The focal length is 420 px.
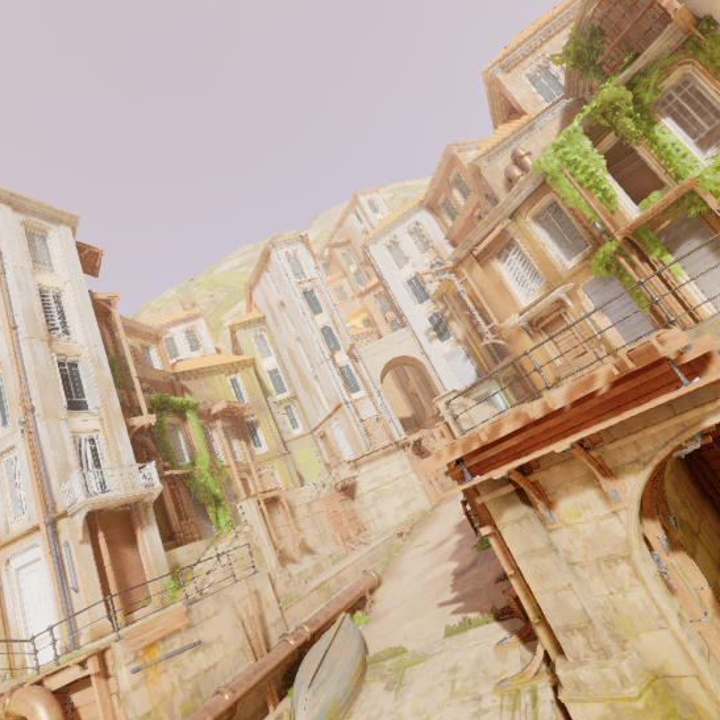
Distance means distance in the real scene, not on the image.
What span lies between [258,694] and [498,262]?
19146 millimetres

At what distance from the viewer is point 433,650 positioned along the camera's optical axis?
1037cm

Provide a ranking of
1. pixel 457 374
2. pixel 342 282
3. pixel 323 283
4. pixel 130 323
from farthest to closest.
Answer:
pixel 342 282 > pixel 323 283 > pixel 457 374 > pixel 130 323

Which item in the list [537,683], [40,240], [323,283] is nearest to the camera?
[537,683]

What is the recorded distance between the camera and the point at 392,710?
9.04m

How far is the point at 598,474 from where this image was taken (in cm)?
684

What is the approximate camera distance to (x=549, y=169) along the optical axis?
17.5m

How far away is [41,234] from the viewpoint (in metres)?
21.3

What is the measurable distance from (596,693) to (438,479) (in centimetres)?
2529

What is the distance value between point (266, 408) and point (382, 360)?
10.4 m

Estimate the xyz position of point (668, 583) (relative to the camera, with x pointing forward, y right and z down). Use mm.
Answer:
(7243, 5201, 3805)

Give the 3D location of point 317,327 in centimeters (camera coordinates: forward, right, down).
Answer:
(3501, -357, -268)

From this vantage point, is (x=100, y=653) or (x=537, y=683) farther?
(x=100, y=653)

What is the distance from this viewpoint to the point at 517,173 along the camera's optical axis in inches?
813

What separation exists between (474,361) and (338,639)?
25070 millimetres

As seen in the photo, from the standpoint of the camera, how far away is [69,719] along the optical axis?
356 inches

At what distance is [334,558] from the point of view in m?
21.8

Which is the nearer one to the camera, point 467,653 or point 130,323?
point 467,653

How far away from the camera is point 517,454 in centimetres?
763

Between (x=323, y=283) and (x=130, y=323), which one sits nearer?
(x=130, y=323)

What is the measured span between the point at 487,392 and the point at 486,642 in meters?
26.7

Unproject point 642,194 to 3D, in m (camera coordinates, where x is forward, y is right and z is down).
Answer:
(24.06, 15.33, -8.97)

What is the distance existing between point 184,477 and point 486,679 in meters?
19.5
